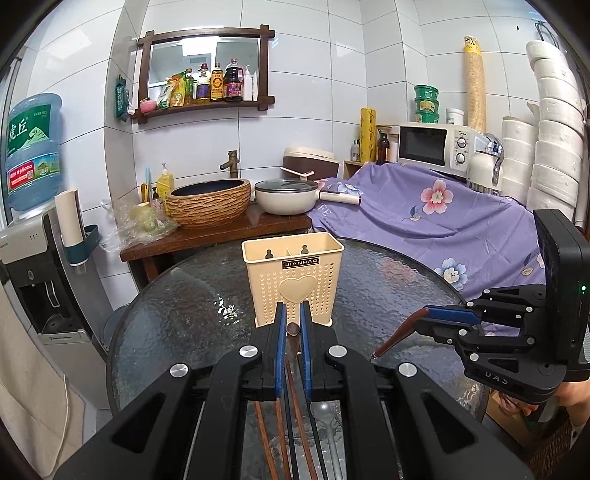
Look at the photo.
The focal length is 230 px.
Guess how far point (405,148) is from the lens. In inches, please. Estimated at 41.3 in.
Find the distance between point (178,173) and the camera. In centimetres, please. About 104.7 cm from the camera.
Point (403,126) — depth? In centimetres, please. 100.2 cm.
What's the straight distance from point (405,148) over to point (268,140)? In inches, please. 30.2 in or so.
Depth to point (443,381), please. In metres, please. Approximately 0.251 m.
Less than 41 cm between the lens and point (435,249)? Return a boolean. False
